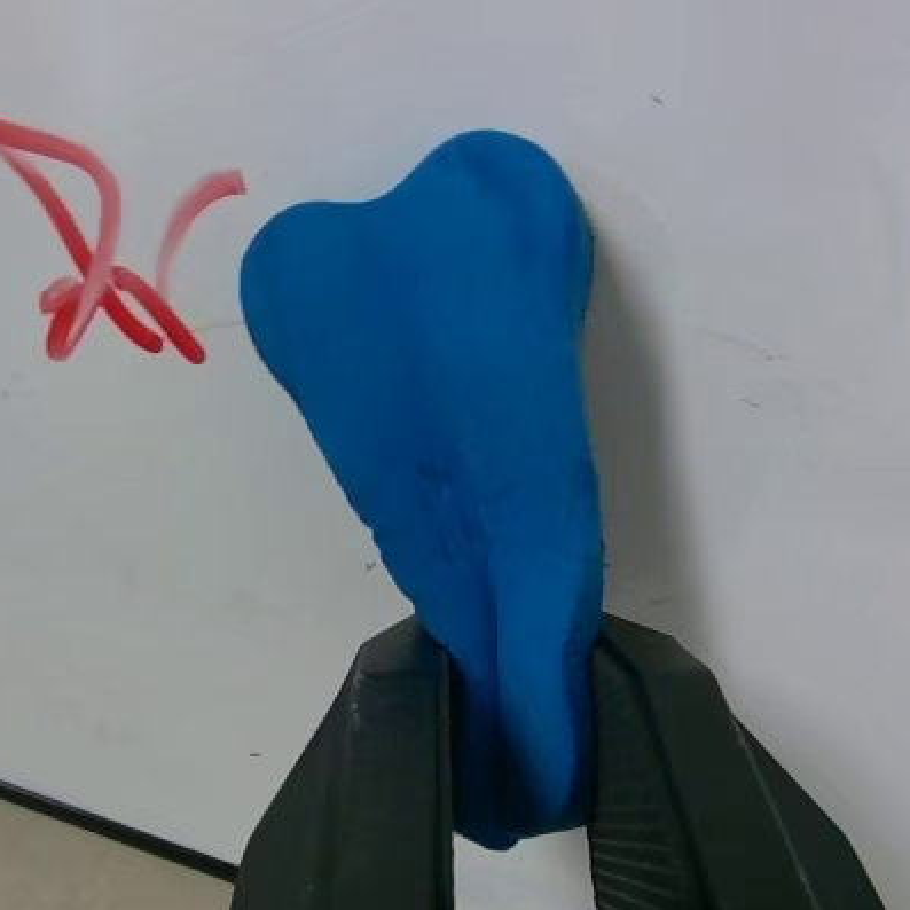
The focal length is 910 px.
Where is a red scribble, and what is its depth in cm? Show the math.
Pixel: (72, 301)
Endpoints: (58, 357), (103, 161)
Apparent size = √((103 − 58)² + (357 − 161)²) = 201 px
True size ≈ 2.5 cm
Depth = focal length × true size ÷ apparent size = 910 × 2.5 ÷ 201 = 11.3 cm
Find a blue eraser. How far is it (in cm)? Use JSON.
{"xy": [418, 312], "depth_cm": 8.9}
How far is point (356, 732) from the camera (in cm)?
7.3
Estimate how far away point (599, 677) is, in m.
0.085
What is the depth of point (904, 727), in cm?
11.0
